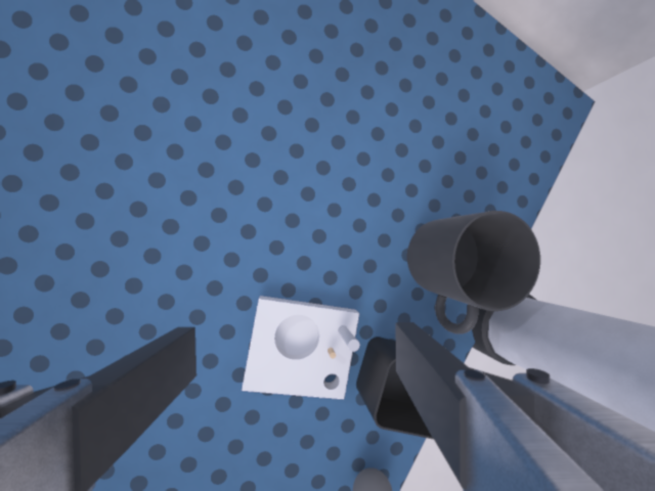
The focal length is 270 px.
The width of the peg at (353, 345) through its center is 11 mm.
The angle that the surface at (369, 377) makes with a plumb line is 0 degrees.
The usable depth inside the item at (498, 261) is 78 mm.
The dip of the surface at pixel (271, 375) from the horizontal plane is 0 degrees.
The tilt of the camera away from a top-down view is 10 degrees.
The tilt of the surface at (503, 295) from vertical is 0 degrees.
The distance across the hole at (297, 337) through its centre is 47 mm.
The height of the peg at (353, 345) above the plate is 44 mm.
